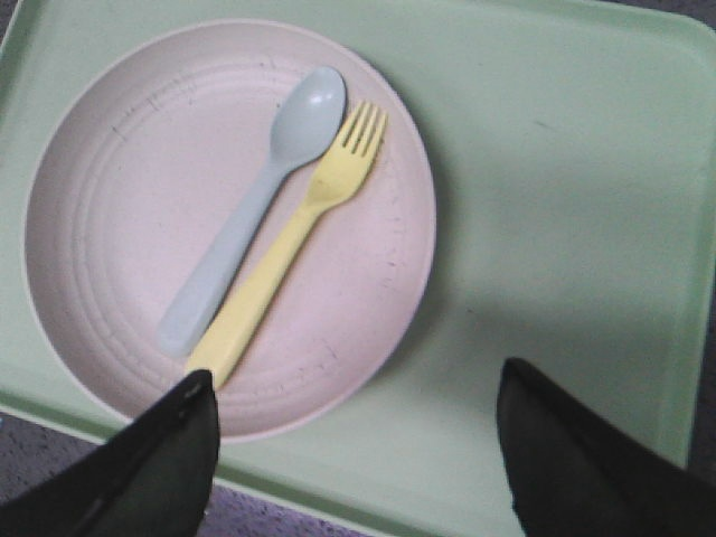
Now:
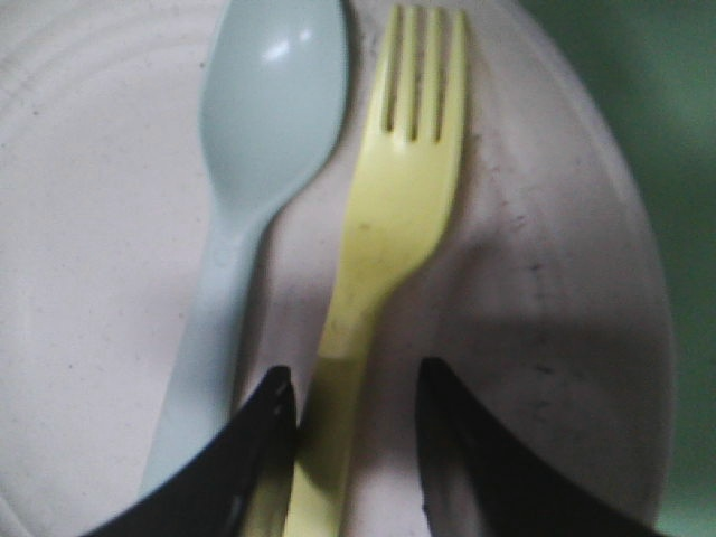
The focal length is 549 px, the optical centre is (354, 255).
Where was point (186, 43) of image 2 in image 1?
[274, 93]
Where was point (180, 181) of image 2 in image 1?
[251, 149]
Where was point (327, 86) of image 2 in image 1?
[331, 124]
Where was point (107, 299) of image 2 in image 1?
[193, 194]
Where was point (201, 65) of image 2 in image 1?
[278, 105]
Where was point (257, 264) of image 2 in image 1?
[276, 191]
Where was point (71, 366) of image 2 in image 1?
[160, 223]
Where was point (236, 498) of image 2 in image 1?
on the gripper
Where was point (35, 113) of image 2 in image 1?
[190, 103]
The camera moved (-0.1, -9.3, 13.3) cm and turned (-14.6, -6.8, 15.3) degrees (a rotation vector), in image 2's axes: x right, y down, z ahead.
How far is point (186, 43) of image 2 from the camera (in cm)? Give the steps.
Same point in image 1: (274, 93)
Lens distortion: small
Corrected for the turn = (274, 93) rotated by (14.6, 6.8, -15.3) degrees = (271, -47)
Disparity in y = -47 − 43 = -90 px
Pixels from centre = -47 − 255 = -302 px
Depth = (focal length × move down − pixels from centre × move ahead) ÷ disparity = (549 × (-9.3) − (-302) × 13.3) ÷ (-90) = (-5105.7 − (-4016.6)) ÷ (-90) = -1089.1 ÷ (-90) = 12.1 cm
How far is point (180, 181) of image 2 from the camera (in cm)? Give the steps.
Same point in image 1: (251, 149)
Lens distortion: small
Corrected for the turn = (251, 149) rotated by (14.6, 6.8, -15.3) degrees = (266, 23)
Disparity in y = 23 − 181 = -158 px
Pixels from centre = 23 − 255 = -232 px
Depth = (focal length × move down − pixels from centre × move ahead) ÷ disparity = (549 × (-9.3) − (-232) × 13.3) ÷ (-158) = (-5105.7 − (-3085.6)) ÷ (-158) = -2020.1 ÷ (-158) = 12.8 cm
